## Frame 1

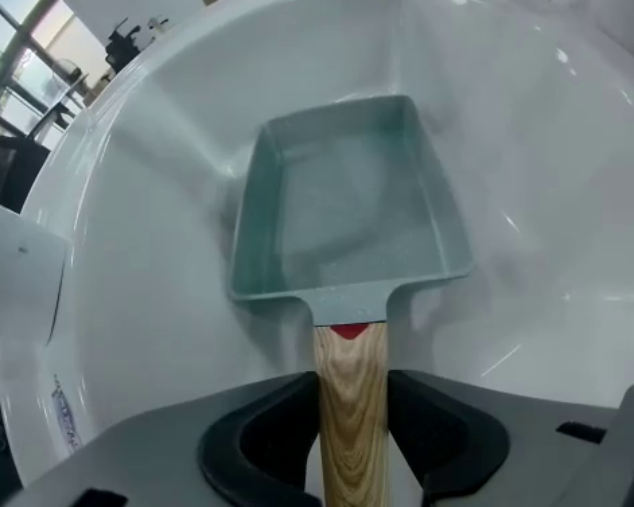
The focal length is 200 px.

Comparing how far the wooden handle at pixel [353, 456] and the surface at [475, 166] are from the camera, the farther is the surface at [475, 166].
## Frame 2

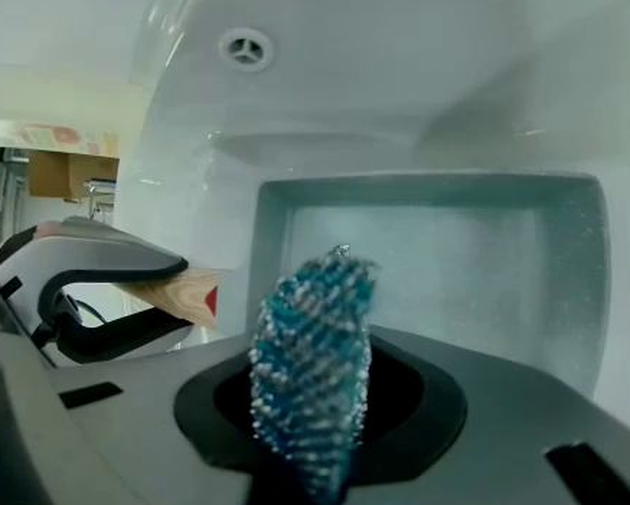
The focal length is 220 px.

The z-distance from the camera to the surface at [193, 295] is 13 centimetres.
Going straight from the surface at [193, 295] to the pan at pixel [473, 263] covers 17 centimetres.
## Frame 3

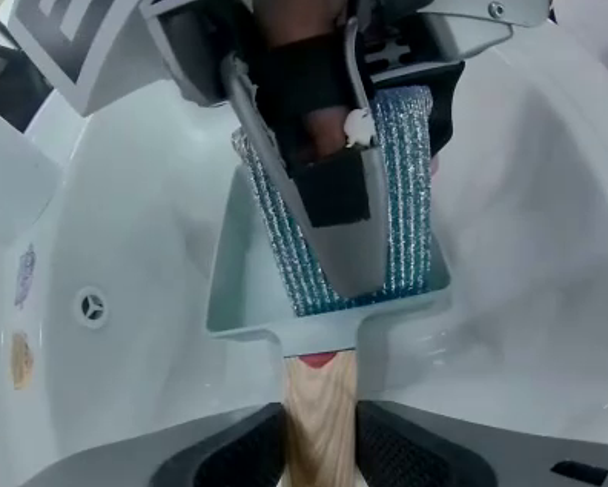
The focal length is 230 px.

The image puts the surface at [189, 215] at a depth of 24 centimetres.
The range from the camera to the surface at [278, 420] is 8 centimetres.
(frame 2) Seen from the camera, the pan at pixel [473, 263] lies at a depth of 11 centimetres.
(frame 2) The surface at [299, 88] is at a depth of 10 centimetres.
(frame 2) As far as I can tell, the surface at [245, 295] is 13 centimetres from the camera.
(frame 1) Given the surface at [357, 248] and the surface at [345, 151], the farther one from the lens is the surface at [345, 151].
